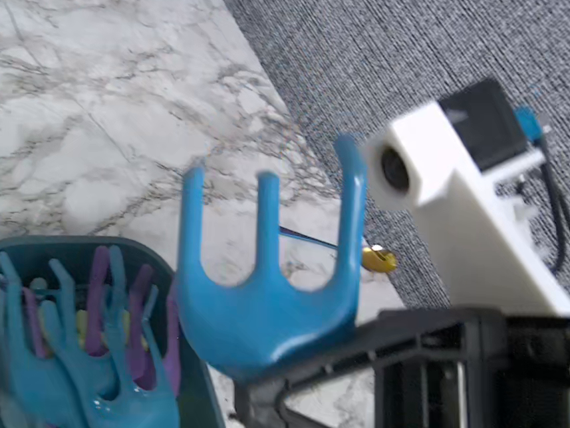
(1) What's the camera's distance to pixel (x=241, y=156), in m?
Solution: around 0.57 meters
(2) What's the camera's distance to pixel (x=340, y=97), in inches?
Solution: around 28 inches
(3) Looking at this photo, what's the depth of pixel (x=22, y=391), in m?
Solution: around 0.20 meters
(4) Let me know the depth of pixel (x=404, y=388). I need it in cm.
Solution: around 16 centimeters
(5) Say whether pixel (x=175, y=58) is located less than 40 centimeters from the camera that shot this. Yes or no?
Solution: no
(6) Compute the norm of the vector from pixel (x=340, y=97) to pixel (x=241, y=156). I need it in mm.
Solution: around 219 millimeters
